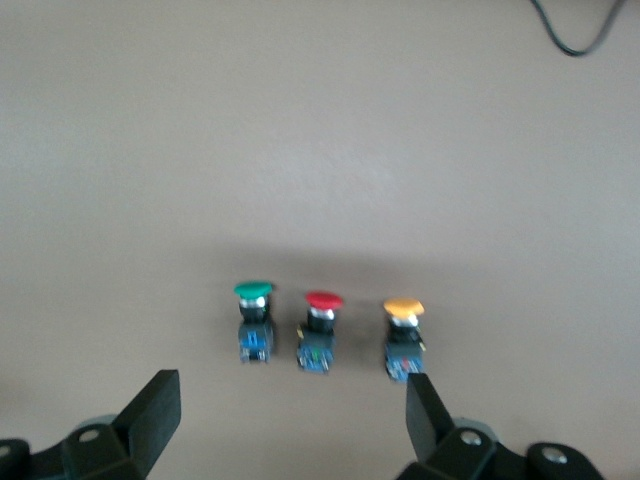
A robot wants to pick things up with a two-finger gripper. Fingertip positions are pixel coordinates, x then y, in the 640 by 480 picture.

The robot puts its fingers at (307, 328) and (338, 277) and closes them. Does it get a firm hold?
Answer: No

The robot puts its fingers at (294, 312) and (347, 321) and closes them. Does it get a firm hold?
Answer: Yes

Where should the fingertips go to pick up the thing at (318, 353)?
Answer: [[288, 324], [344, 333]]

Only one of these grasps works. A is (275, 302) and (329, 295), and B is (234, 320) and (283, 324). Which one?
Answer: B

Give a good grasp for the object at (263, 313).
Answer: [[234, 319], [281, 319]]

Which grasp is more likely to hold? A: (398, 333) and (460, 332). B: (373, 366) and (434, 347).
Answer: B

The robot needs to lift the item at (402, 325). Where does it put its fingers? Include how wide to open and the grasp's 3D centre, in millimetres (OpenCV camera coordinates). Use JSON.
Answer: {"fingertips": [[376, 337], [430, 337]], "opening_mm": 57, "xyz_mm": [87, 103, 415]}

